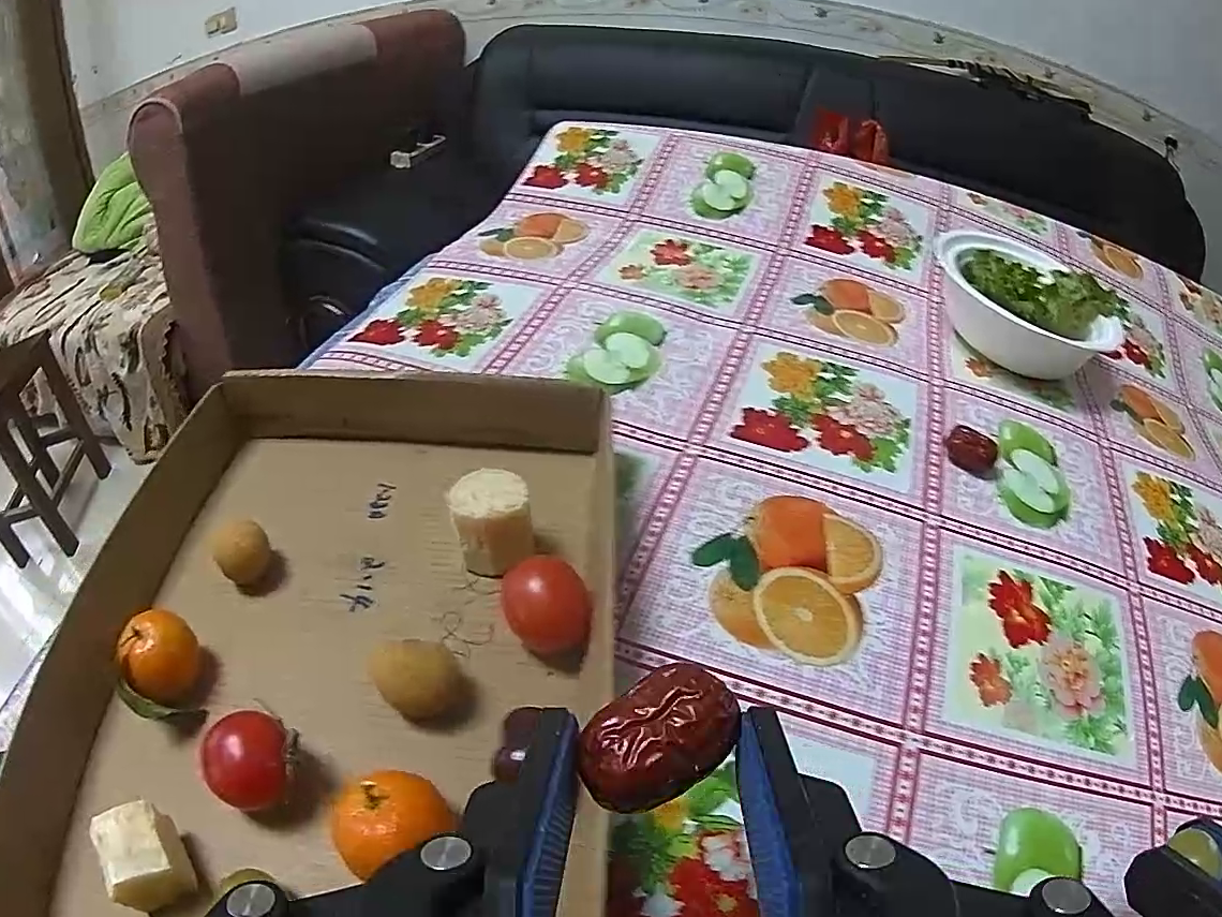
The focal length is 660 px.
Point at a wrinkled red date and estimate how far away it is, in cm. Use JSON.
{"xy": [659, 748], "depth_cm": 11.2}
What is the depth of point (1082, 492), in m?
0.323
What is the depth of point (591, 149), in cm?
50.8
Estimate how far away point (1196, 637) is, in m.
0.261
